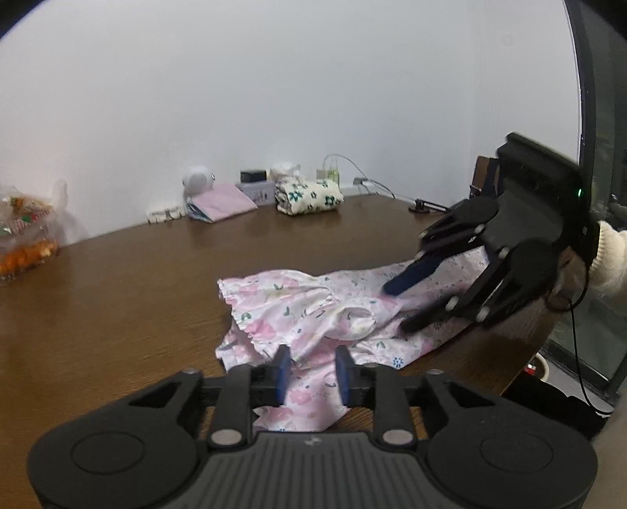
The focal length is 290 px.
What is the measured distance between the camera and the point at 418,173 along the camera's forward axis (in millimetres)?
1103

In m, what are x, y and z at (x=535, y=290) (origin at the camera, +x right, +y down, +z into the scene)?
(0.175, 0.004, 0.182)

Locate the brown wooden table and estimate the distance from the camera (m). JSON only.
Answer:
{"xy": [117, 294], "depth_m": 0.343}

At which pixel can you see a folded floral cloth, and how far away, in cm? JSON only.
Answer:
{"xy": [309, 195], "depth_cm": 65.1}

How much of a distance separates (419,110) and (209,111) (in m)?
0.82

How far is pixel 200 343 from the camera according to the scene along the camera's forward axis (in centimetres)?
26.2

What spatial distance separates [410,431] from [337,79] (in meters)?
1.01

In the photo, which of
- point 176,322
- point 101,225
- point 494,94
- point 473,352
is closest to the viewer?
point 473,352

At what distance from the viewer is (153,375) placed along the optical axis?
0.720ft

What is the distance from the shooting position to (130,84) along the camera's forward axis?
507mm

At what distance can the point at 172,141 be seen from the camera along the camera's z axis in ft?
2.10

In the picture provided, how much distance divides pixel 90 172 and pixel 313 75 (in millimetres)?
709

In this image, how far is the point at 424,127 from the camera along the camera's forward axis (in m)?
1.03

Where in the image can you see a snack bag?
(27, 235)

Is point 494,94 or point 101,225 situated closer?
point 101,225

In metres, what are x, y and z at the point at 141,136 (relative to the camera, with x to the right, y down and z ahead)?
(-0.449, -0.387, 0.591)

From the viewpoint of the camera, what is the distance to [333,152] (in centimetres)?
88.8

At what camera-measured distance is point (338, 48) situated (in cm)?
72.7

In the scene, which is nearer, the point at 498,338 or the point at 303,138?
the point at 498,338

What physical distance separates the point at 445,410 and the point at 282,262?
374 millimetres
